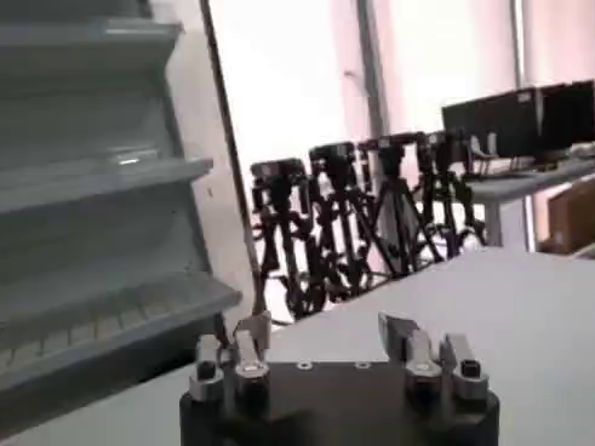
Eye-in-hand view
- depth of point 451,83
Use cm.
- I'd estimate 230.3 cm.
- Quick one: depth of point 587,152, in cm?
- It's about 210.1 cm away.
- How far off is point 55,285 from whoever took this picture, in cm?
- I'd say 119.4 cm.
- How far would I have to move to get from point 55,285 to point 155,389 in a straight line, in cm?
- About 84.0 cm, straight-line.
